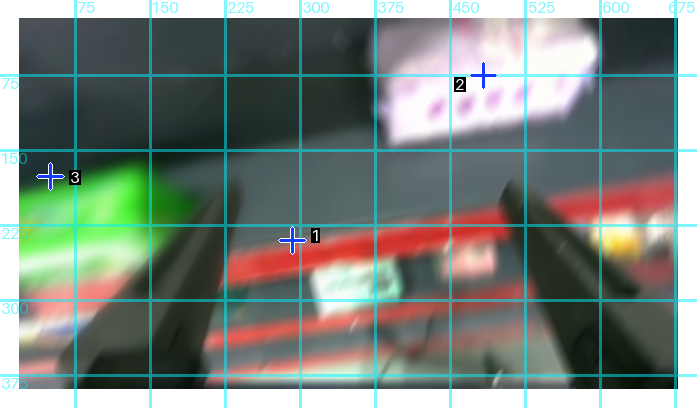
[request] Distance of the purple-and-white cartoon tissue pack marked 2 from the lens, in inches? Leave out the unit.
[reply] 13.4
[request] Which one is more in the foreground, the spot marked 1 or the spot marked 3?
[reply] spot marked 1
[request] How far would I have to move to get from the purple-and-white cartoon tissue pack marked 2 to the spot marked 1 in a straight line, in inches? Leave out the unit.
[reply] 10.4
